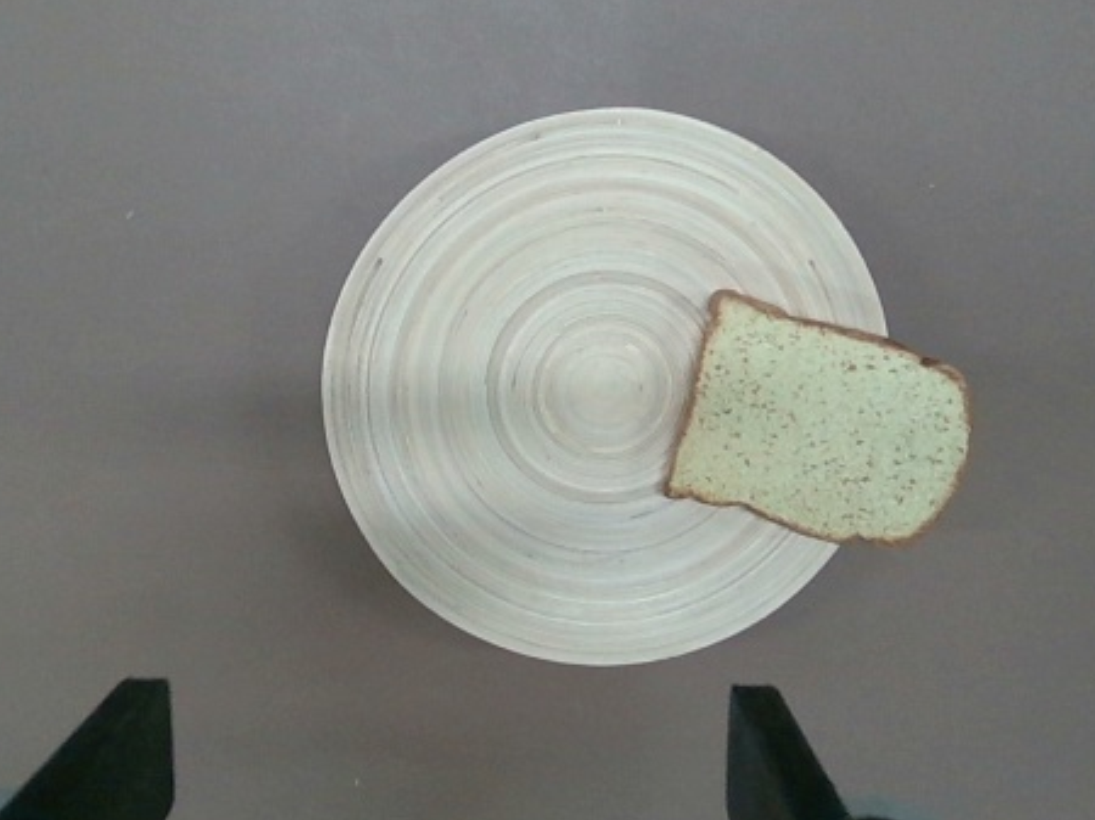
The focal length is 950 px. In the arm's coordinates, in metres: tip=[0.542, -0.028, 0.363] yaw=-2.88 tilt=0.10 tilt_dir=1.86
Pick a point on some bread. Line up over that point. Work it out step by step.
Bread: at (823, 427)
Spot straight below the gripper: (492, 338)
Error right in the picture ≈ 0.171 m
Error up in the picture ≈ -0.044 m
Picture right, in the arm's axes = (cos(yaw), sin(yaw)) = (cos(-2.88), sin(-2.88)) = (-0.966, -0.259)
Picture up, in the arm's axes = (-sin(yaw), cos(yaw)) = (0.259, -0.966)
Move = error right * picture right + error up * picture up = 0.171 * (-0.966, -0.259) + (-0.044) * (0.259, -0.966) = (-0.177, -0.002) m
Target = tip + move = (0.542, -0.028) + (-0.177, -0.002) = (0.365, -0.030) m
Distance to move = sqrt((-0.177)^2 + (-0.002)^2) = 0.177 m
Lined up already (within 0.02 m)? 0.177 >= 0.02, so no
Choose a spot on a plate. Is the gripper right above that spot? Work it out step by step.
Plate: at (519, 317)
Spot straight below the gripper: (492, 338)
Error right in the picture ≈ 0.015 m
Error up in the picture ≈ 0.012 m
Picture right, in the arm's axes = (cos(yaw), sin(yaw)) = (cos(-2.88), sin(-2.88)) = (-0.966, -0.259)
Picture up, in the arm's axes = (-sin(yaw), cos(yaw)) = (0.259, -0.966)
Move = error right * picture right + error up * picture up = 0.015 * (-0.966, -0.259) + 0.012 * (0.259, -0.966) = (-0.011, -0.015) m
Target = tip + move = (0.542, -0.028) + (-0.011, -0.015) = (0.531, -0.043) m
Distance to move = sqrt((-0.011)^2 + (-0.015)^2) = 0.019 m
Lined up (within 0.02 m)? 0.019 < 0.02, so yes
